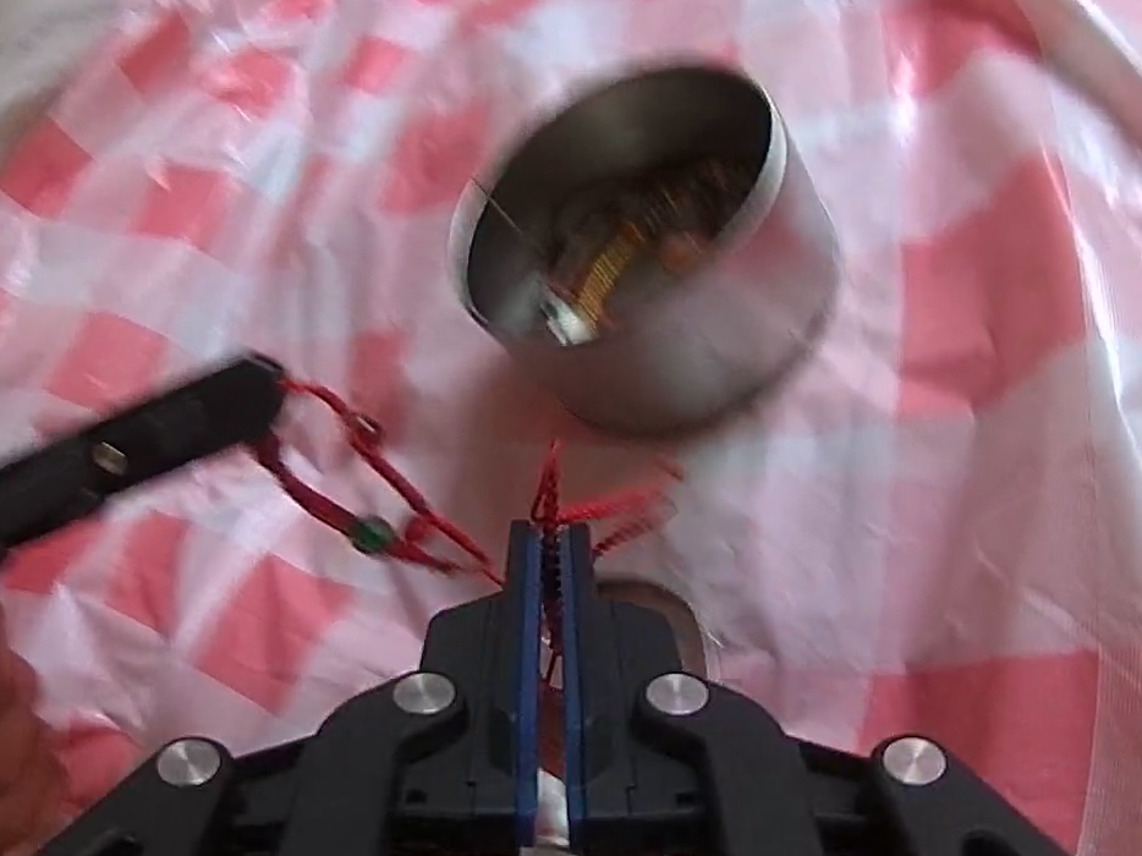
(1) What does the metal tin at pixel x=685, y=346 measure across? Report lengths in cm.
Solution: It's about 8.4 cm across.
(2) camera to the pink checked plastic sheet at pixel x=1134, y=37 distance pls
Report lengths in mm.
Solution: 140 mm, roughly.
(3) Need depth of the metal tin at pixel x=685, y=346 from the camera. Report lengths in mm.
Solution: About 173 mm from the camera.
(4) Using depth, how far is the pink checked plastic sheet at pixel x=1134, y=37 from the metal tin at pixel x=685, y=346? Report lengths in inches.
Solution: Around 5.9 in, point to point.
